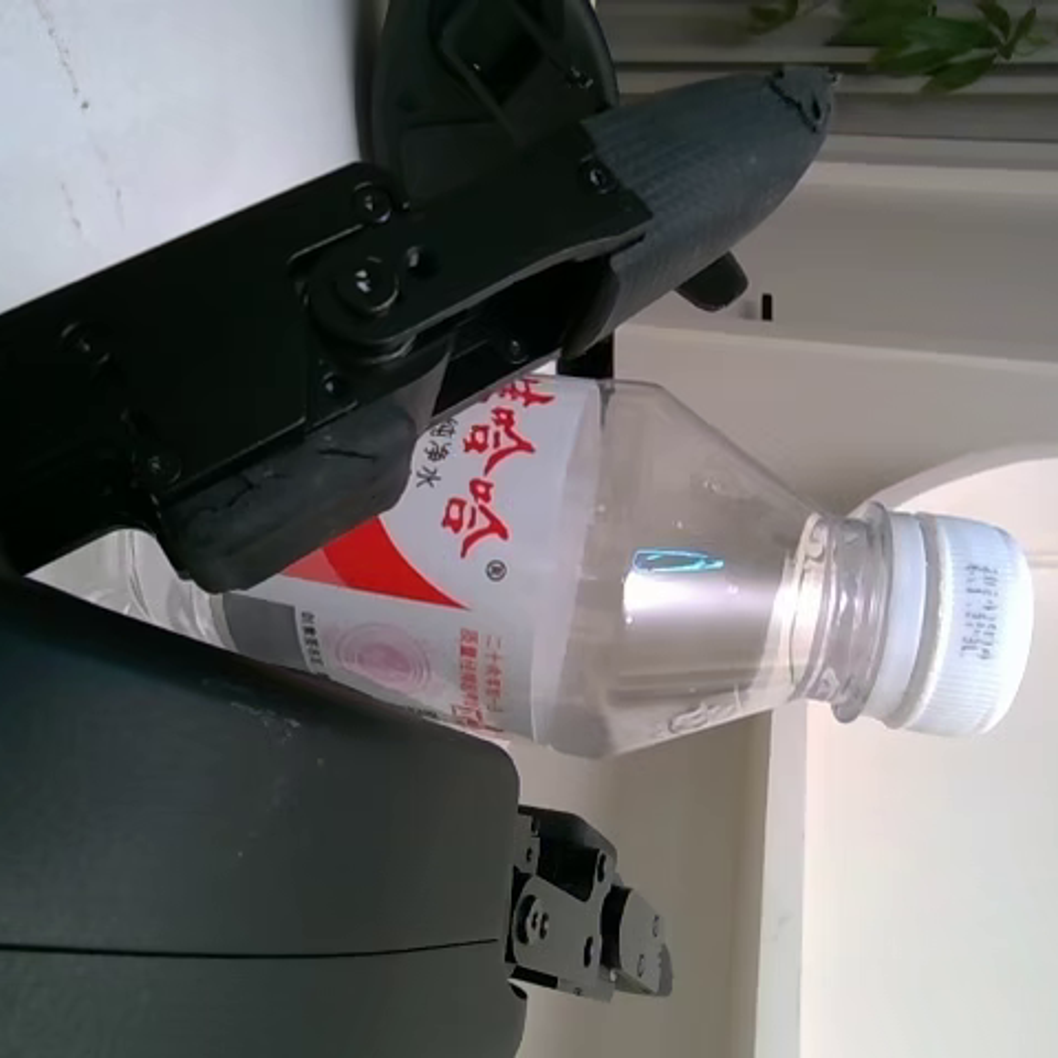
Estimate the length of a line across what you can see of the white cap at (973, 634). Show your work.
True size: about 1.7 cm
Opposite edges: (887, 614), (1029, 648)
Size in pixels = sqrt((1029 - 887)^2 + (648 - 614)^2) = 146 px
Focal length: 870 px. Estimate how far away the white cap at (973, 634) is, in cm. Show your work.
Depth = focal length * true size / size in pixels = 870 * 1.7 / 146 = 10.1 cm
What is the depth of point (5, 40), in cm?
15.7
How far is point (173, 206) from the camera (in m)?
0.207
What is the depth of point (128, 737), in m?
0.062
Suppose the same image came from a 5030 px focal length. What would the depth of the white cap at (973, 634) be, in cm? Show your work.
Depth = focal length * true size / size in pixels = 5030 * 1.7 / 146 = 58.6 cm
